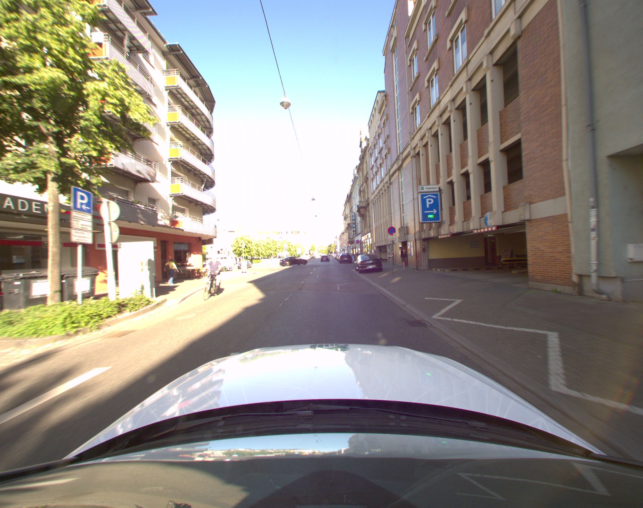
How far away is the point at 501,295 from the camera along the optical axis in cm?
701

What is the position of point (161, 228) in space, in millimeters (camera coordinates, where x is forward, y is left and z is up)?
(16785, 11491, 1638)

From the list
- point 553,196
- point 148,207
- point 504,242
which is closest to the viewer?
point 553,196

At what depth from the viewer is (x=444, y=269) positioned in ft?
48.0

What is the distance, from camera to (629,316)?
4.37 meters

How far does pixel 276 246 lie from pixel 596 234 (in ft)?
247

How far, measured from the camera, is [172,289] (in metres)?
13.8

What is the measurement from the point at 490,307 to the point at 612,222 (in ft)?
10.1

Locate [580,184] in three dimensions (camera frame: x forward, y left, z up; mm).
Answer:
(5883, -6216, 1646)

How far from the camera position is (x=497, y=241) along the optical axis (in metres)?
17.1

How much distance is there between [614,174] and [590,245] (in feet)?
5.23

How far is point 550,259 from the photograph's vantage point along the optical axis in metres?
6.92

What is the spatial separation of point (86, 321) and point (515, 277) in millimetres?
14066

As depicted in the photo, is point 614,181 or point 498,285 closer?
point 614,181

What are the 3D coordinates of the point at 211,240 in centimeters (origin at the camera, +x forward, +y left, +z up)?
(2578, 1225, 122)

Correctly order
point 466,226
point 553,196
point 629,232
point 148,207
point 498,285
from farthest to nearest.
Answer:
1. point 148,207
2. point 466,226
3. point 498,285
4. point 553,196
5. point 629,232

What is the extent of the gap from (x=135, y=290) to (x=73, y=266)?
477 centimetres

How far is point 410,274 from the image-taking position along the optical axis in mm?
14752

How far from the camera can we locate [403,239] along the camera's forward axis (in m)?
19.7

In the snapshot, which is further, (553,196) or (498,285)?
(498,285)

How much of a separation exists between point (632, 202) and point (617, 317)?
286 centimetres

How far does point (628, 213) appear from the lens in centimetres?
533

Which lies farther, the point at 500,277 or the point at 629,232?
the point at 500,277
